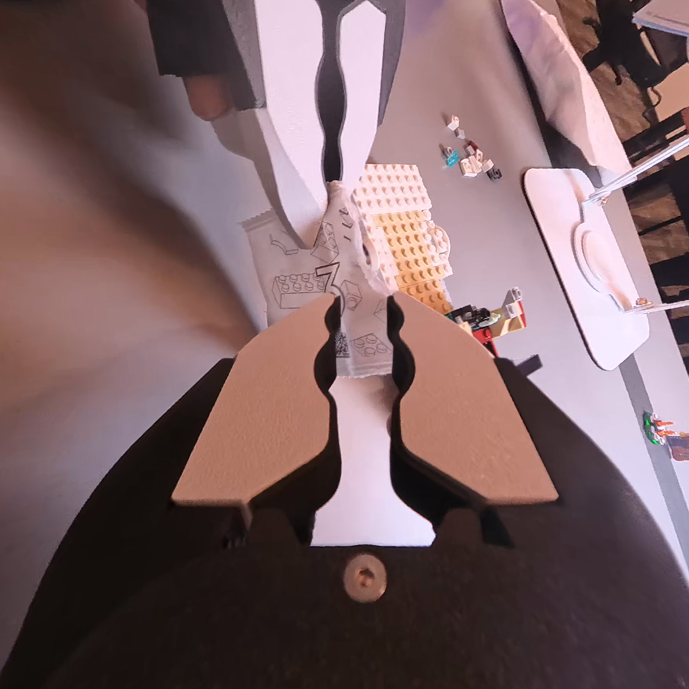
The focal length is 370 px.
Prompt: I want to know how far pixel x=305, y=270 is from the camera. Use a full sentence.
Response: Pixel x=305, y=270 is at a depth of 15.8 centimeters.

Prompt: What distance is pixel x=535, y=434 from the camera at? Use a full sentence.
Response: Along the camera's viewing axis, pixel x=535, y=434 is 7.4 centimeters out.

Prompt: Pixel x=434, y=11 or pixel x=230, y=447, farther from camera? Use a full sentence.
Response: Of the pair pixel x=434, y=11 and pixel x=230, y=447, the one farther out is pixel x=434, y=11.

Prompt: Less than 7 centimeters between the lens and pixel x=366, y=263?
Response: no

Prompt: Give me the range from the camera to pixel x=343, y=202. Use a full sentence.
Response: From the lens, pixel x=343, y=202 is about 14.1 centimeters away.

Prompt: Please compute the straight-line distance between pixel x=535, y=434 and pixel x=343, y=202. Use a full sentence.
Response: As the crow flies, pixel x=535, y=434 to pixel x=343, y=202 is 10.7 centimeters.

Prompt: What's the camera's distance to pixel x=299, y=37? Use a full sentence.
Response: In camera coordinates, pixel x=299, y=37 has a depth of 11.3 centimeters.

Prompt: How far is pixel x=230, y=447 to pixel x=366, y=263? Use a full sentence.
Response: The distance separating pixel x=230, y=447 and pixel x=366, y=263 is roughly 9.1 centimeters.

